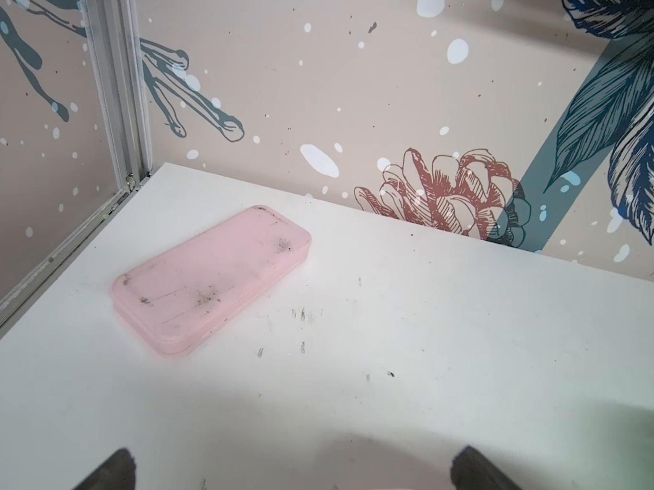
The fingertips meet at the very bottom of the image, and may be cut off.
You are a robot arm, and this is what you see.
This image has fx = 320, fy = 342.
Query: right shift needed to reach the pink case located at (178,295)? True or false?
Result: False
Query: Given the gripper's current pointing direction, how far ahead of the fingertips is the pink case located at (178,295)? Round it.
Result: 18 centimetres
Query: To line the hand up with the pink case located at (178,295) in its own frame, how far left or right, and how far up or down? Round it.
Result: Left by 10 centimetres and down by 5 centimetres
